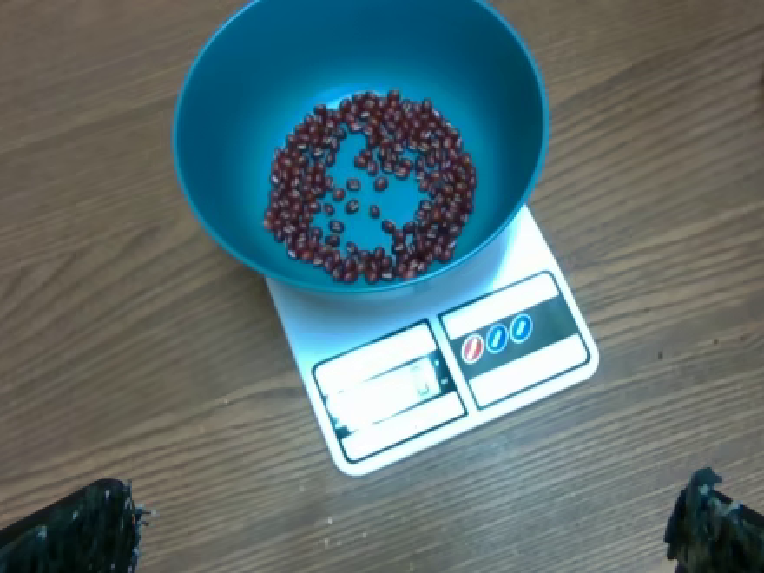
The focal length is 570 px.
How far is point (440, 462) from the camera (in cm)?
30.4
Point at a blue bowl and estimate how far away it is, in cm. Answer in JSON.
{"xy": [299, 52], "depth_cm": 29.7}
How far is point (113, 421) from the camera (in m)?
0.32
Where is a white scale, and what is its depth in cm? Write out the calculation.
Pixel: (428, 358)
Edges: (304, 382), (563, 279)
Span in pixels = √((563 - 304)² + (382 - 279)²) = 279 px
Real span ≈ 15.1 cm
Depth = focal length × real span / span in pixels = 570 × 15.1 / 279 = 30.8 cm
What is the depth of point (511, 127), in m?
0.28
